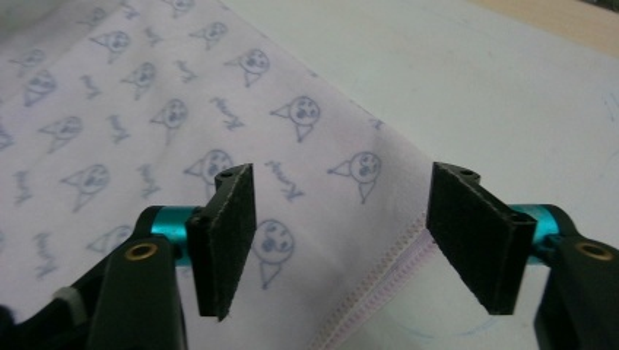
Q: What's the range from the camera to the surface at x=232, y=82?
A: 21.7 cm
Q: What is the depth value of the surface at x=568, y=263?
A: 6.1 cm
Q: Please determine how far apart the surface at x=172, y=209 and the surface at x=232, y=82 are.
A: 15.3 cm
